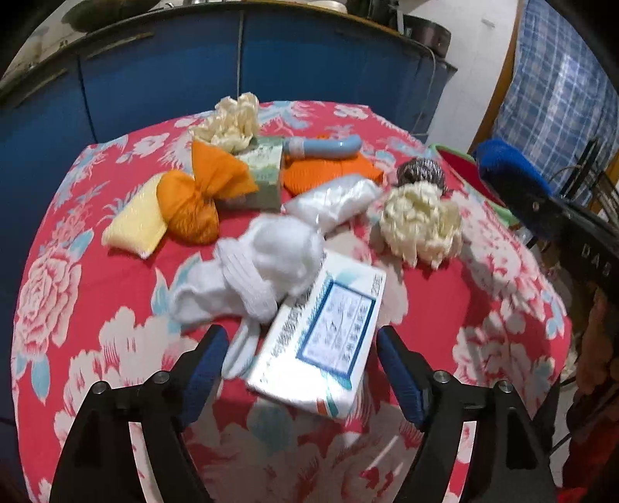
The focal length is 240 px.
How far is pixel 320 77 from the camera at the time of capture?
0.568 metres

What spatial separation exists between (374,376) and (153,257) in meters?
0.168

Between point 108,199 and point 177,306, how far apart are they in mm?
186

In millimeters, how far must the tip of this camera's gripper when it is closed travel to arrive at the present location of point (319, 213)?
76

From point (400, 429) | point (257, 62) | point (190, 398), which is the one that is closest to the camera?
point (190, 398)

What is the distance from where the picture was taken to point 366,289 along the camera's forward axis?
13.1 cm

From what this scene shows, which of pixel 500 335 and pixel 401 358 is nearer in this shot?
pixel 401 358

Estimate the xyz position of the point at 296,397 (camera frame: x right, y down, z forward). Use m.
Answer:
(-0.003, 0.059, 0.095)

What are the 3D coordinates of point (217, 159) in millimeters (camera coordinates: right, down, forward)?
(-59, -72, 144)

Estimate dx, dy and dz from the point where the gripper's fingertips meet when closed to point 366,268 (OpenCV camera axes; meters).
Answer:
(0.038, -0.033, 0.009)

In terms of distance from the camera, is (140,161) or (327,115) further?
(327,115)

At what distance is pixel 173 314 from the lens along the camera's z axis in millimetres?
113

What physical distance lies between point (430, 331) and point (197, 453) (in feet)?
0.522

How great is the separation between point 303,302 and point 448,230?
0.361 feet

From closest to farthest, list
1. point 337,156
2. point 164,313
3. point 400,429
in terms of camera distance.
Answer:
1. point 400,429
2. point 164,313
3. point 337,156

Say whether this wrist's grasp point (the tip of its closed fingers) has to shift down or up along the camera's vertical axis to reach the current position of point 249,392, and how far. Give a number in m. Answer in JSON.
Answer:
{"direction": "down", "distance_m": 0.031}

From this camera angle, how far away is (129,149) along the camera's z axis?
0.248 m

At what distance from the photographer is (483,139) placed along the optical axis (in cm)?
90.2

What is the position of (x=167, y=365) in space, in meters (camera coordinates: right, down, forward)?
(-0.077, 0.057, 0.111)

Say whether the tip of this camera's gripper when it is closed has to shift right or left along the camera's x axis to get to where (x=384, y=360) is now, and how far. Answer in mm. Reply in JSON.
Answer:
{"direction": "right", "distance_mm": 38}

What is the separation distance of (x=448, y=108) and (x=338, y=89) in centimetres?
88.3

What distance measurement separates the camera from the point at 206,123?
0.169 m

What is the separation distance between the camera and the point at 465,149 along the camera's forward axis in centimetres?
105.5

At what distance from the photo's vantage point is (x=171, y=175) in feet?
0.466

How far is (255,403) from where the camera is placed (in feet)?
0.347
